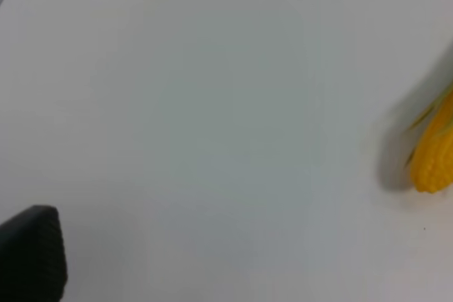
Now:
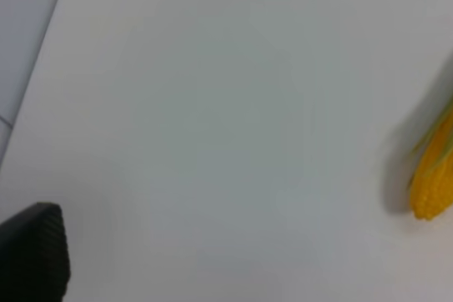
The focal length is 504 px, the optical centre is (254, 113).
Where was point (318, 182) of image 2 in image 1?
[309, 150]
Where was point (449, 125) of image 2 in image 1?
out of view
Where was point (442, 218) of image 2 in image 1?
[444, 199]
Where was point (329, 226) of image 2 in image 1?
[318, 197]
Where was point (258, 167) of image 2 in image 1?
[244, 129]
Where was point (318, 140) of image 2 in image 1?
[312, 107]
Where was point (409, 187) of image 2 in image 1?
[409, 162]
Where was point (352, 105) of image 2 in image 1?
[351, 76]
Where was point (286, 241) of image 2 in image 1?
[269, 209]
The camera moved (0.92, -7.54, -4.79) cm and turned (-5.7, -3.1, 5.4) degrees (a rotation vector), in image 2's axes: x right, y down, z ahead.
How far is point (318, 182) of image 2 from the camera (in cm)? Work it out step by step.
In image 1: (309, 150)
Lens distortion: small
Corrected for the turn = (309, 150) rotated by (5.7, 3.1, -5.4) degrees = (338, 93)
Shift in y = 93 − 182 = -89 px
Pixels from centre = 93 − 113 = -20 px
Depth = (focal length × move down − pixels from centre × move ahead) / shift = (504 × (-7.54) − (-20) × (-4.79)) / (-89) = (-3800.16 − 95.8) / (-89) = -3895.96 / (-89) = 43.8 cm
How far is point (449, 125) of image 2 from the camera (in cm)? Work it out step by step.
In image 1: out of view, so can't triangulate
Estimated depth ≈ 41.1 cm
